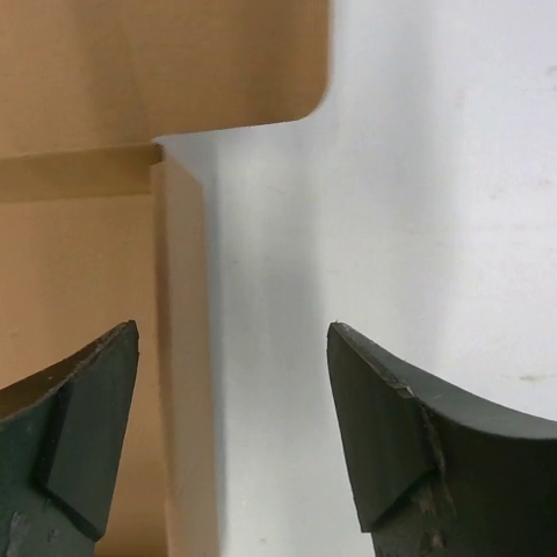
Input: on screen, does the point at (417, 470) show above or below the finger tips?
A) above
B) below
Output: B)
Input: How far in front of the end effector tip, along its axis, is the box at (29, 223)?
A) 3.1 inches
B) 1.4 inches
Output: A)
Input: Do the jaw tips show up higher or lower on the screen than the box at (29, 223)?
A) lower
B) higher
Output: A)
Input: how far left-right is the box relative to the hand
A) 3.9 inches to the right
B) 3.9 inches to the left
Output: B)
